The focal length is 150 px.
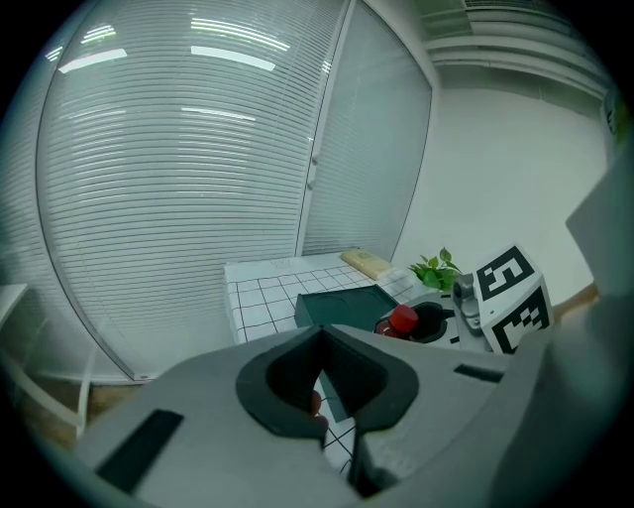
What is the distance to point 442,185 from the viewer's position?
3.316 ft

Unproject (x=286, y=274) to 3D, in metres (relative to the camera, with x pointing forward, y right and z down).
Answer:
(0.545, -0.118, 0.079)

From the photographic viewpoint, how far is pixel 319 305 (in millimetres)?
323

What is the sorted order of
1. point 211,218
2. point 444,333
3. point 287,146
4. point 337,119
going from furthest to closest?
point 337,119 → point 287,146 → point 211,218 → point 444,333

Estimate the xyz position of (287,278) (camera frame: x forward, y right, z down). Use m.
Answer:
(0.520, -0.109, 0.089)

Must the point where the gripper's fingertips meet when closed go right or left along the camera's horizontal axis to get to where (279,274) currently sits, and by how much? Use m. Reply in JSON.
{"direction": "left", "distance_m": 0.149}

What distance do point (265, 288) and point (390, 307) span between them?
0.365 m

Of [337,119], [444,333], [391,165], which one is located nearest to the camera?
[444,333]

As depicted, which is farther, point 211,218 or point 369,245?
point 369,245

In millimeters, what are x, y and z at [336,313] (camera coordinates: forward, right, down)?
(311, 39, 130)

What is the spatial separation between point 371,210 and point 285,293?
787 millimetres

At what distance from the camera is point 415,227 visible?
4.107 ft

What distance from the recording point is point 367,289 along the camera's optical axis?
1.354ft

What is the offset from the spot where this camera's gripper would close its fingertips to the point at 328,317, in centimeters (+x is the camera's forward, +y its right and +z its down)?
(18.2, 1.2, 8.0)

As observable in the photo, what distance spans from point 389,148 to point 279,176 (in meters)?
0.768

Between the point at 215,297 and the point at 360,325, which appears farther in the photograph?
the point at 215,297

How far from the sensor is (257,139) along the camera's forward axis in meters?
0.427

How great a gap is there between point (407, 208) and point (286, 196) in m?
1.182

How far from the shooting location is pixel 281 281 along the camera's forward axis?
0.496 metres

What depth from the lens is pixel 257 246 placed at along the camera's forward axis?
59.8 centimetres

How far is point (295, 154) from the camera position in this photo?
1.729 ft

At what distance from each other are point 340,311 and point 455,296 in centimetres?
22.9

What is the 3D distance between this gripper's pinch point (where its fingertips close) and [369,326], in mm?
227

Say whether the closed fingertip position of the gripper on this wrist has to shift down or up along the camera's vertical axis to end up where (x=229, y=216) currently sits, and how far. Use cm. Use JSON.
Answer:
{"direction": "up", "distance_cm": 18.5}

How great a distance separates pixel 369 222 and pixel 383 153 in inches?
18.19

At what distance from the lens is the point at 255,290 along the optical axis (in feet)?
1.398
